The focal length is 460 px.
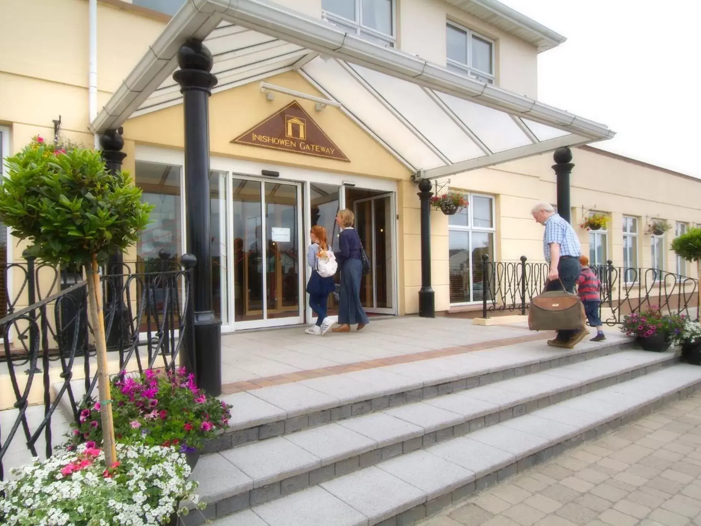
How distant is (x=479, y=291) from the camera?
9320 mm

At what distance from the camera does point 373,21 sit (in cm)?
786

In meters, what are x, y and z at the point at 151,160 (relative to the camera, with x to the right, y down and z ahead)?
(-2.41, -1.24, 5.49)

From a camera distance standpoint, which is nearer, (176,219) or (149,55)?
(149,55)

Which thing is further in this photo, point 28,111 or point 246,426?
point 28,111

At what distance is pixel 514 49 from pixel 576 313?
739 cm

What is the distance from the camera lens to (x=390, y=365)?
14.1 ft

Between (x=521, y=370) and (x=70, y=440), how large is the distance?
151 inches

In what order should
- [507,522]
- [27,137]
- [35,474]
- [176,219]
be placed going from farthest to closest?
[176,219], [27,137], [507,522], [35,474]

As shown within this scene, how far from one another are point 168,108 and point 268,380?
3667mm

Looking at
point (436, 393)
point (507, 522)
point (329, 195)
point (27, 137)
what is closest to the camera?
point (507, 522)

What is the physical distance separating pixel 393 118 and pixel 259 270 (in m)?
3.01

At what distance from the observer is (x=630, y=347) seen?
19.6 ft

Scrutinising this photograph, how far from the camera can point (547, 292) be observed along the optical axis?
500 cm

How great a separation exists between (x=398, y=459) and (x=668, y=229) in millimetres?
14403

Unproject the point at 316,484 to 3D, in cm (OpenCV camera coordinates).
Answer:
(-20, 130, 267)

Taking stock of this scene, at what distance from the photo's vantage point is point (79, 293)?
2.65m

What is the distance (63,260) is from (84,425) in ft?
2.85

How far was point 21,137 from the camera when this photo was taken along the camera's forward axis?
14.8 feet

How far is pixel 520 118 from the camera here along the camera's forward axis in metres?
5.86

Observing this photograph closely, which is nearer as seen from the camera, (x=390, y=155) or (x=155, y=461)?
(x=155, y=461)

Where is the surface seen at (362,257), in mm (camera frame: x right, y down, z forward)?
(165, -77, 6230)

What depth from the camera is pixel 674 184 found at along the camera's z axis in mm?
14288
